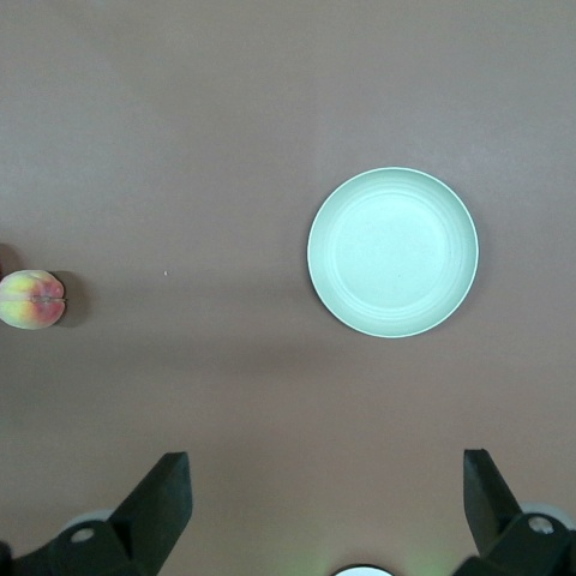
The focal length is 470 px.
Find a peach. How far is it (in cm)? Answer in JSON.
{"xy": [28, 299], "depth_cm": 58.5}
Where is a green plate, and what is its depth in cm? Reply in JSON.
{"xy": [394, 239], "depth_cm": 62.1}
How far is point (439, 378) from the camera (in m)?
0.66
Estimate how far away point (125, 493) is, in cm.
69.8
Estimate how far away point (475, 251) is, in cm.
60.2
